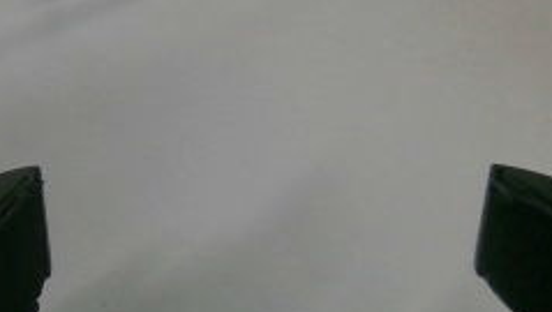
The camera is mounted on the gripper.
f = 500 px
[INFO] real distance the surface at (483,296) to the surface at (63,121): 131 millimeters
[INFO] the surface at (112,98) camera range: 155 millimeters
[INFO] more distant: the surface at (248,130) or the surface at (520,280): The surface at (248,130)
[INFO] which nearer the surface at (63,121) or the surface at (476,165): The surface at (63,121)
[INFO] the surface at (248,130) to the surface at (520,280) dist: 91 millimeters
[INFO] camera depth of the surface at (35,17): 168 millimeters
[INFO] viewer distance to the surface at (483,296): 145 millimeters
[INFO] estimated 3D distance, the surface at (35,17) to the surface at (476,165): 159 millimeters
